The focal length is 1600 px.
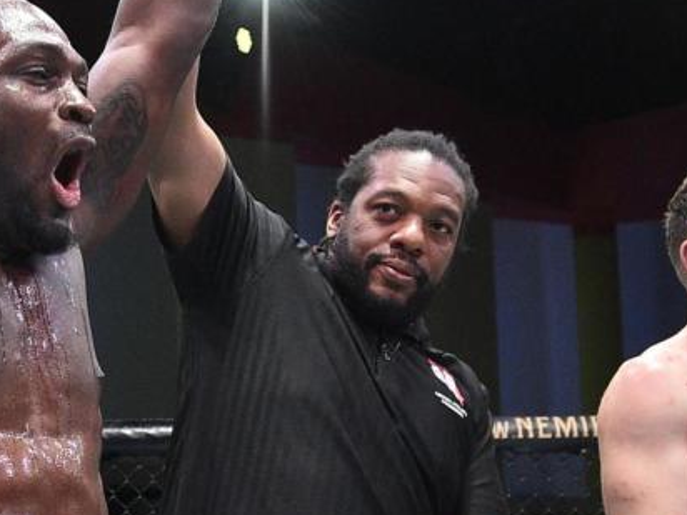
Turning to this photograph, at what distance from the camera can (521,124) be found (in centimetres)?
1117

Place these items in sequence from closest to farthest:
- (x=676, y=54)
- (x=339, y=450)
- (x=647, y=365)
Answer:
(x=339, y=450)
(x=647, y=365)
(x=676, y=54)

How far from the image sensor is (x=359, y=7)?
940 centimetres

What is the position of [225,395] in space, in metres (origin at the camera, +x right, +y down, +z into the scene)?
(-0.17, 0.20, 2.34)

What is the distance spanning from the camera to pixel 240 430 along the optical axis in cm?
232

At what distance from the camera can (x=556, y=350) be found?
11.4 meters

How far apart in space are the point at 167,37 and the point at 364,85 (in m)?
7.92

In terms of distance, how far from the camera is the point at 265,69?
29.6 feet

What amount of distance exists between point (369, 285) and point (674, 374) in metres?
0.67

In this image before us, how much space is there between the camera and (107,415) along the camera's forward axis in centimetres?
771

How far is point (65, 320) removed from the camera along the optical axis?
1704 mm

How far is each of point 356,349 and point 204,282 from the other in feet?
0.83

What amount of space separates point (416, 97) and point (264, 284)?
792cm

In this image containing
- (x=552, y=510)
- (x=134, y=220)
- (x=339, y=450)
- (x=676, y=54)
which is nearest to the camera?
(x=339, y=450)

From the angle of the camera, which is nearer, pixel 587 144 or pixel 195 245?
pixel 195 245

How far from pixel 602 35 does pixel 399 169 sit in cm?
799

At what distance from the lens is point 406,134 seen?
2.72 metres

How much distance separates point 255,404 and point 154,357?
5.93 metres

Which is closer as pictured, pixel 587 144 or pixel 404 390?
pixel 404 390

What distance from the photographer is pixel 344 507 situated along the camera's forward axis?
2.28 metres

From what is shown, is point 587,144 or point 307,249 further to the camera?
point 587,144

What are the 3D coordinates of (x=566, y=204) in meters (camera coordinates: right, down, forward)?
(1.59, -0.39, 11.58)

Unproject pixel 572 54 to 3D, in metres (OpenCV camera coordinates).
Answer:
(1.50, -1.33, 10.54)
